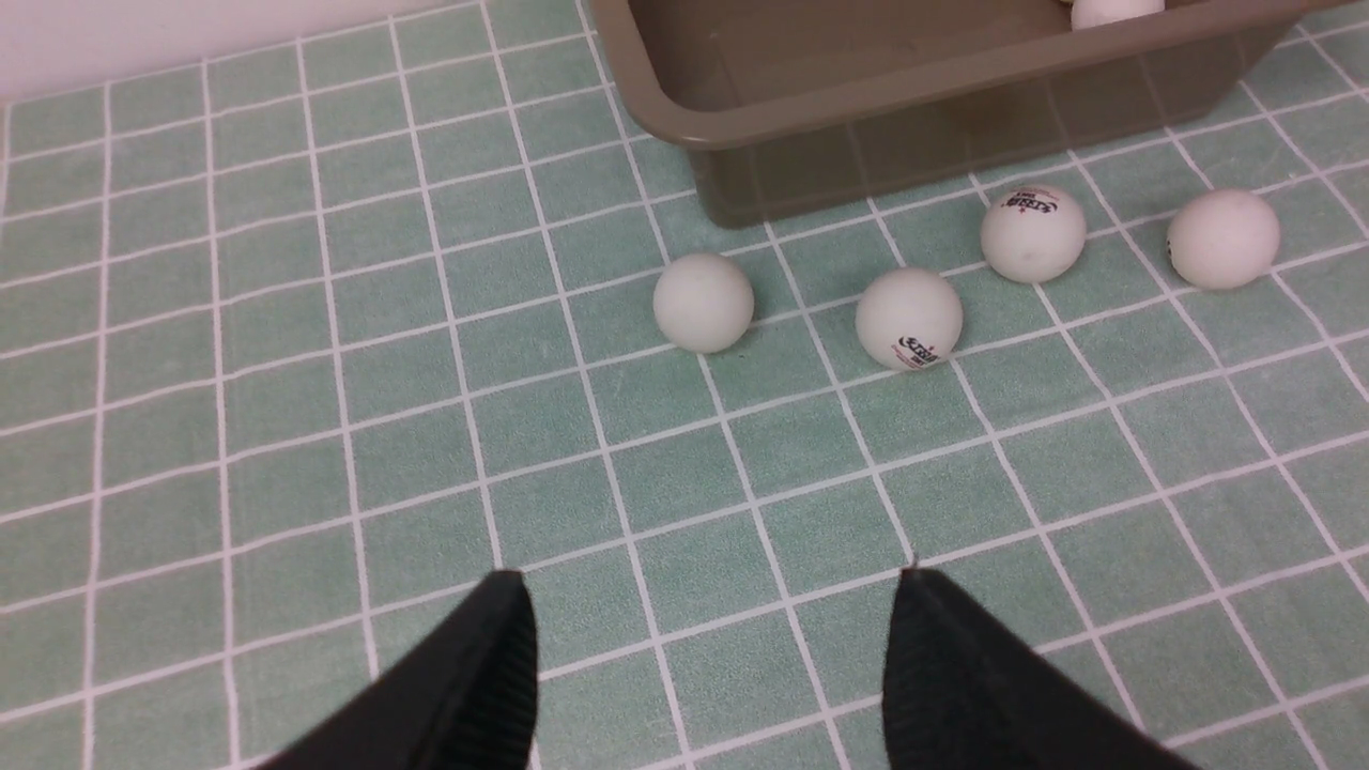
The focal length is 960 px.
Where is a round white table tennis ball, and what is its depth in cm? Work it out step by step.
Position in the image: (910, 313)
Endpoints: (856, 319), (963, 319)
Span in the image = 963 - 856 = 107 px
Real span ~ 4.0 cm
Depth = focal length * real span / span in the image = 960 * 4.0 / 107 = 35.9 cm
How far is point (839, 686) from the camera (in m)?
0.326
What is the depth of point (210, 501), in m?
0.370
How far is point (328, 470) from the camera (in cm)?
37.5
